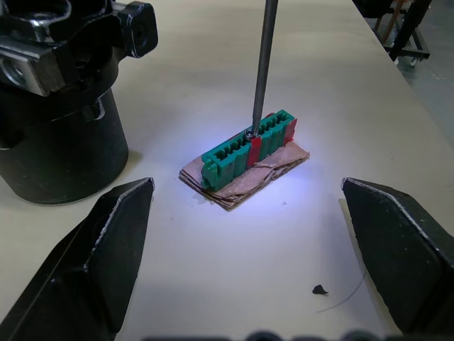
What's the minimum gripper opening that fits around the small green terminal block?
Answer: 1.4 centimetres
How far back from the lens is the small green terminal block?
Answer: 10.3 centimetres
